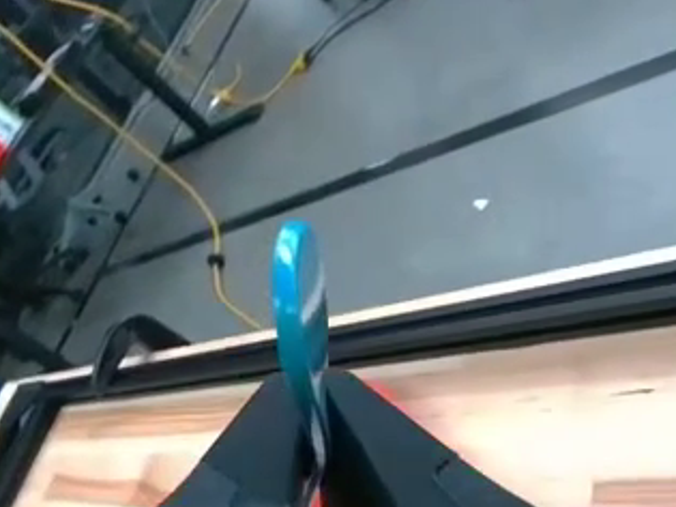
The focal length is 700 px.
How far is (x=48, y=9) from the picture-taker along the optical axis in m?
2.768

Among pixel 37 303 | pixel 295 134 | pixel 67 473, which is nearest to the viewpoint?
pixel 67 473

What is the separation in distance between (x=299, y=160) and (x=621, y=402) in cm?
232.9

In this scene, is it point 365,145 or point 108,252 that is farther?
point 108,252

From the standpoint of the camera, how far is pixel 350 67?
9.177ft

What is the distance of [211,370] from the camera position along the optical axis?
1.648ft

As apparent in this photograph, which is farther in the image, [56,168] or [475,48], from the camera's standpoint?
[56,168]

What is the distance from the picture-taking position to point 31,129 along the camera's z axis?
2.300 m

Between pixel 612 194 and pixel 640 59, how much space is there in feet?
1.401

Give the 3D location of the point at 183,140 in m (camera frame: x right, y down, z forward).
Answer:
(-0.777, -0.563, 3.423)

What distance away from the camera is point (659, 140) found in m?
1.605

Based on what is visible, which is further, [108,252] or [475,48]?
[108,252]

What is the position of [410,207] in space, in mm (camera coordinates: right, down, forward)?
(194, -126, 1981)

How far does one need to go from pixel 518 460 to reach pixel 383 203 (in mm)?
1778

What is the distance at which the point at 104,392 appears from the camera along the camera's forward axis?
58.3 centimetres

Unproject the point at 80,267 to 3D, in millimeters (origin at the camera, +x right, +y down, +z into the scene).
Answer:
(-1254, 66, 3247)

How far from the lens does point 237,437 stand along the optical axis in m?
0.078

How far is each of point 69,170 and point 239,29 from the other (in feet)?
4.265

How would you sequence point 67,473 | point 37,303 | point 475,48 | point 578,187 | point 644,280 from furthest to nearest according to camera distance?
1. point 37,303
2. point 475,48
3. point 578,187
4. point 67,473
5. point 644,280

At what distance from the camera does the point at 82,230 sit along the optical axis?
3.340 metres

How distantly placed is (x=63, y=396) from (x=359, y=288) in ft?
4.281

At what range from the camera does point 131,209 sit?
3.380 meters

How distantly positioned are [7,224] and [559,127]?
8.062 feet
